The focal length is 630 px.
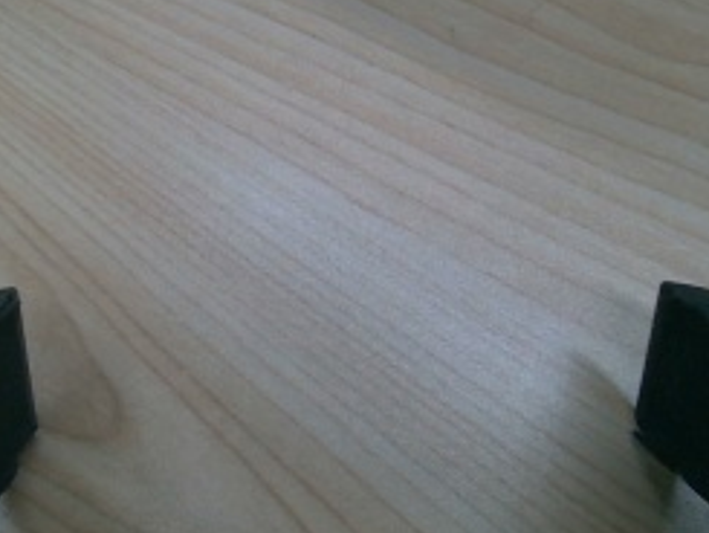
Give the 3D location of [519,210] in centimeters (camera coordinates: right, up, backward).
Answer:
(3.0, 1.0, -12.0)

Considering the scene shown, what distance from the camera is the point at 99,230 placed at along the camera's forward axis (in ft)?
0.358

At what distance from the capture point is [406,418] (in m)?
0.101

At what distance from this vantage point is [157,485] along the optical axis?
92 millimetres

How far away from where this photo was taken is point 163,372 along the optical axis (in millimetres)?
100

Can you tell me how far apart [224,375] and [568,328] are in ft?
0.191

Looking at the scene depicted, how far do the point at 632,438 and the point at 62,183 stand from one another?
107mm

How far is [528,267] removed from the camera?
115 mm

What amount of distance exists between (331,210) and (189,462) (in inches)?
1.98

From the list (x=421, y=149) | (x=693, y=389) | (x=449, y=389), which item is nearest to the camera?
(x=693, y=389)

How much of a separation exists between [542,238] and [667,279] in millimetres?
22

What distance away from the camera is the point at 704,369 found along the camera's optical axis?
0.263ft

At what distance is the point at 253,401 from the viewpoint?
0.326ft

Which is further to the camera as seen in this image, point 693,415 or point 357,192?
point 357,192

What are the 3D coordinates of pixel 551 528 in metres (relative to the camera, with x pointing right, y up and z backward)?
(0.029, -0.039, -0.097)

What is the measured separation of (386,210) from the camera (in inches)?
4.61

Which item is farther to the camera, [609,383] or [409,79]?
[409,79]

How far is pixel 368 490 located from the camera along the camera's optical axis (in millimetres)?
96

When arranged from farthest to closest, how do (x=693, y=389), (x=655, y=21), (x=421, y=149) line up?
(x=655, y=21), (x=421, y=149), (x=693, y=389)

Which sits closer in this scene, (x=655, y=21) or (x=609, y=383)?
(x=609, y=383)

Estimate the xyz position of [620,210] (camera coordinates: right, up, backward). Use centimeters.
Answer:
(4.9, 1.0, -12.3)

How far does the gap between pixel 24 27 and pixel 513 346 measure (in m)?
0.118

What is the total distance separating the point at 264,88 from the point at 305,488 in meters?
0.077
